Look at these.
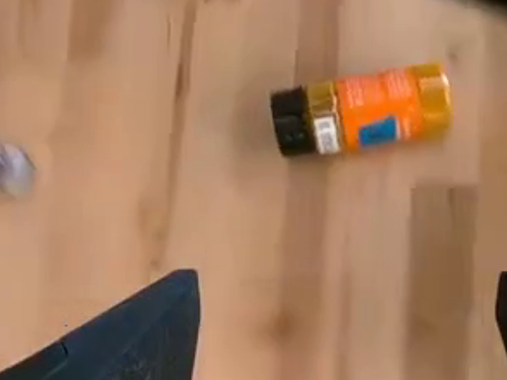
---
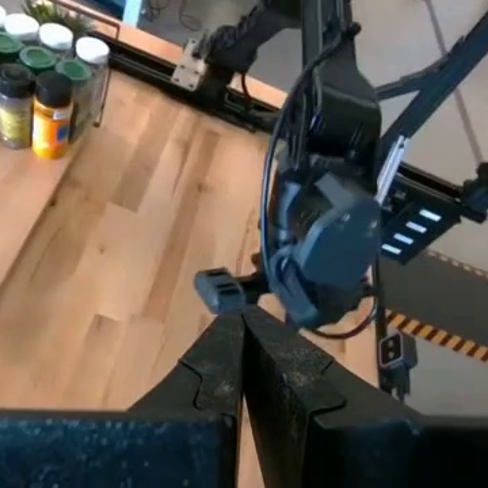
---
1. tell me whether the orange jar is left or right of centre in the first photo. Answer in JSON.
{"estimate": "right"}
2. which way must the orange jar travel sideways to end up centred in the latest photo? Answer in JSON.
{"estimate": "right"}
